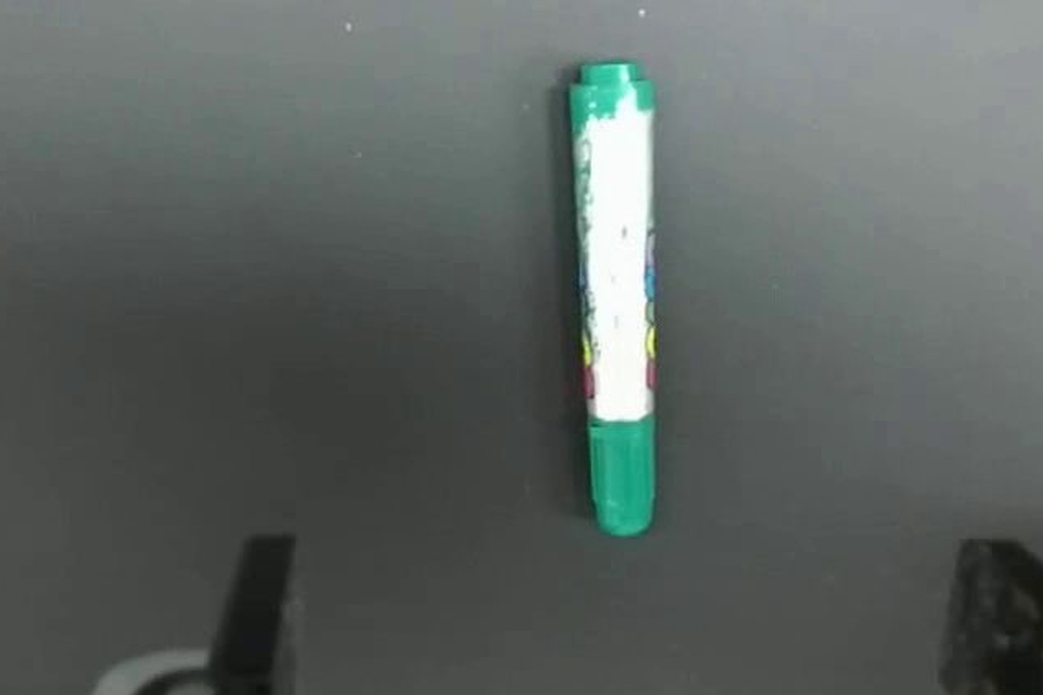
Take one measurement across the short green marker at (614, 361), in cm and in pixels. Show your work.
Actual size ≈ 11.9 cm
Edges: (611, 63), (616, 534)
Size in the image = √((616 - 611)² + (534 - 63)²) = 471 px
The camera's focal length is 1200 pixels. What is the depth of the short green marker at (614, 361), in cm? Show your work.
Distance from the camera = focal length × actual size / size in the image = 1200 × 11.9 / 471 = 30.3 cm
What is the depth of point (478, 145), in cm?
30.1
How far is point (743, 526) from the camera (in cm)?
33.4
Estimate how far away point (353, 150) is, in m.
0.301
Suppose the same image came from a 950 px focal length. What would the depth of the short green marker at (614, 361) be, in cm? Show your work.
Distance from the camera = focal length × actual size / size in the image = 950 × 11.9 / 471 = 24.0 cm
